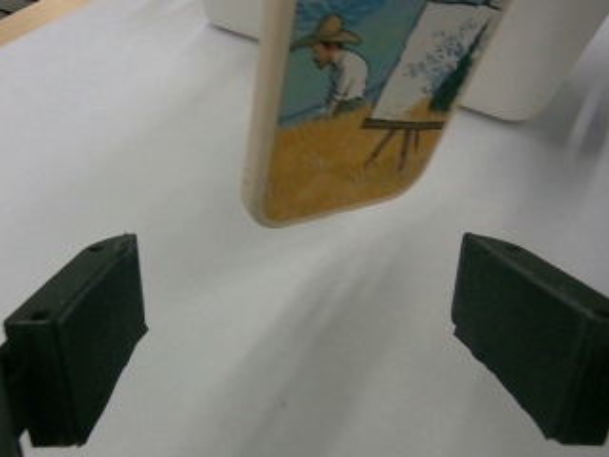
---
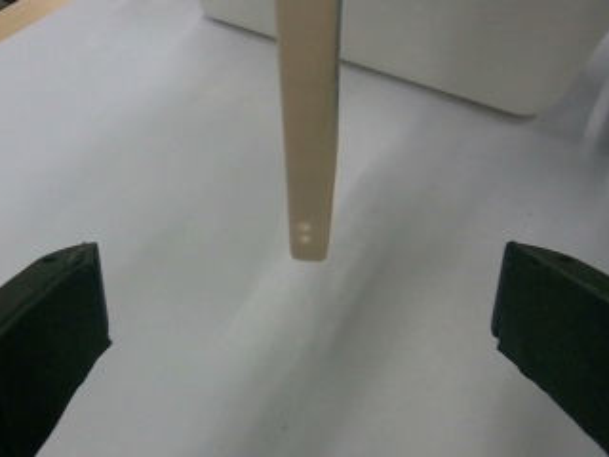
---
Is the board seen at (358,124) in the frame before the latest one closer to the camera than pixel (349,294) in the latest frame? yes
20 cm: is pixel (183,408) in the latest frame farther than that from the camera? no
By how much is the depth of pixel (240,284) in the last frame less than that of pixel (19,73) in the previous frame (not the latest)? 10.2 cm
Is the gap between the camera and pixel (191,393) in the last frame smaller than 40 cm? yes
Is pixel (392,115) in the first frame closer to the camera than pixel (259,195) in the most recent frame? yes
